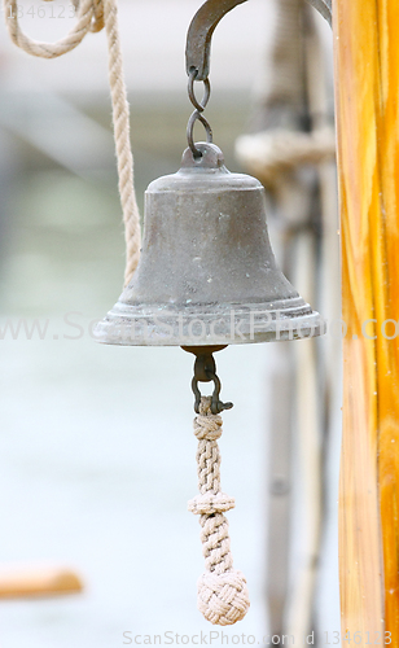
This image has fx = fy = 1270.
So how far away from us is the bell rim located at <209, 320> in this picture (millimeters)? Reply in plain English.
I'd say 1085 millimeters.
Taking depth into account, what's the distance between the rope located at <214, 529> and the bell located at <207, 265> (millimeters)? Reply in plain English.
Straight line: 235 millimeters.
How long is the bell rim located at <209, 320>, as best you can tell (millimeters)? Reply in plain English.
That's around 195 millimeters.
